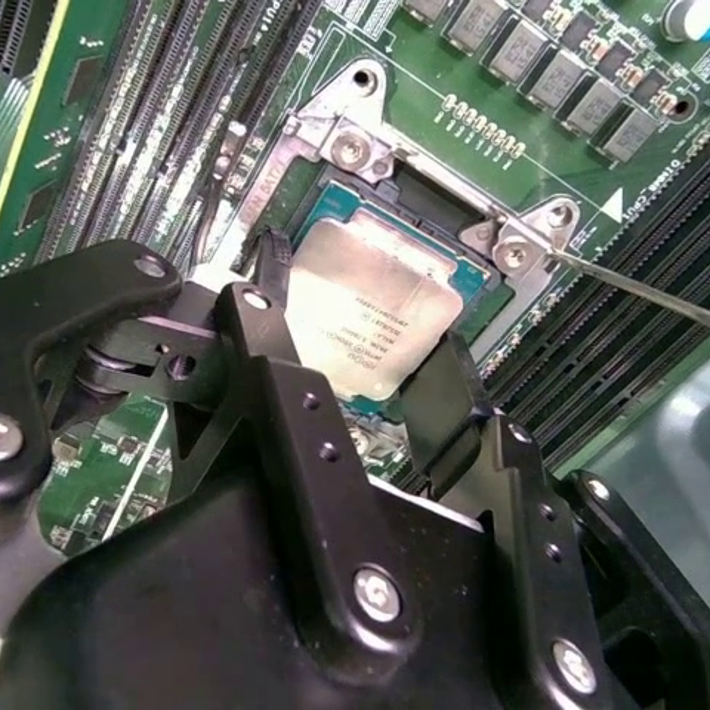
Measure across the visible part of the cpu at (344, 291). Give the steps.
Physical size ≈ 4.2 cm
Edge pixels: (291, 260), (434, 344)
Apparent size = sqrt((434 - 291)^2 + (344 - 260)^2) = 166 px
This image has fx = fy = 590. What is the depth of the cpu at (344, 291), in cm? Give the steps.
Distance from the camera = focal length * physical size / apparent size = 590 * 4.2 / 166 = 14.9 cm
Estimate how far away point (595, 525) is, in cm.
10.8
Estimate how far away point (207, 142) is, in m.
0.133
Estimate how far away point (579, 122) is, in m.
0.124
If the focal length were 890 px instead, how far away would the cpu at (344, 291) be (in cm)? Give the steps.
Distance from the camera = focal length * physical size / apparent size = 890 * 4.2 / 166 = 22.5 cm
